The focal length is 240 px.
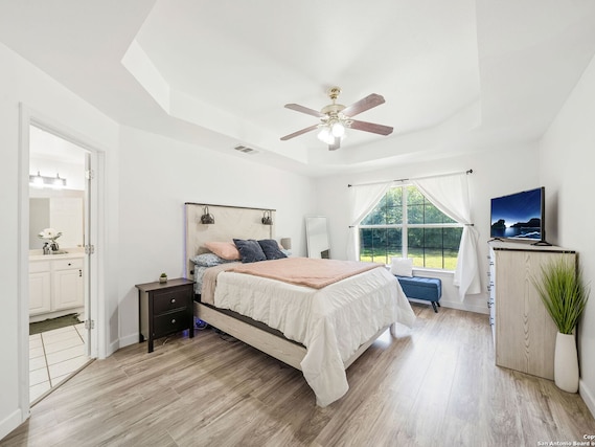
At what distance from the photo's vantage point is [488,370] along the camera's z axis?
2161 mm

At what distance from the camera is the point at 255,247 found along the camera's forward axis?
3.44 metres

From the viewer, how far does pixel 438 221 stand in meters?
4.16

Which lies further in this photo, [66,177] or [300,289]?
[66,177]

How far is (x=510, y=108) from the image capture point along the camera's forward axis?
2.37 m

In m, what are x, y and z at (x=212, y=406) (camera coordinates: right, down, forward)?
(-0.62, 1.33, 1.72)

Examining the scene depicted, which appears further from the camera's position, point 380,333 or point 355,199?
point 355,199

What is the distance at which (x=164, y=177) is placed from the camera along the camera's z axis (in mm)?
2968

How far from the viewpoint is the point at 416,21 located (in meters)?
1.67

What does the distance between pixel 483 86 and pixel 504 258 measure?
1.52 m

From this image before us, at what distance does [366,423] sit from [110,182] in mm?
3097

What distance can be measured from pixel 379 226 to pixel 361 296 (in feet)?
9.33

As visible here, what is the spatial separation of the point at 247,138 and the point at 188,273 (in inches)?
78.4

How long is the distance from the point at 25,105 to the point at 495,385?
4066 millimetres

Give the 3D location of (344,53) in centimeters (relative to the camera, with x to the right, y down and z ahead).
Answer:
(39, -141, 199)

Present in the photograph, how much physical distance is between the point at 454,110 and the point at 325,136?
5.88 ft

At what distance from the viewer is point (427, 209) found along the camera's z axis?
425 cm

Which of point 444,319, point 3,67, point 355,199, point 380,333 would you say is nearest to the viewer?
point 3,67

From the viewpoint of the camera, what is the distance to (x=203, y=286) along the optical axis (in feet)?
9.06

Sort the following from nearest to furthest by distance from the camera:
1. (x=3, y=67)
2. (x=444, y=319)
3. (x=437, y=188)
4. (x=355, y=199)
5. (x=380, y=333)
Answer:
(x=3, y=67)
(x=380, y=333)
(x=444, y=319)
(x=437, y=188)
(x=355, y=199)

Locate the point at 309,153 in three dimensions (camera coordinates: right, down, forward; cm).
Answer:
(21, -131, 447)

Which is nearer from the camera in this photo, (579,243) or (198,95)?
(579,243)

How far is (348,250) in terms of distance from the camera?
16.4 feet
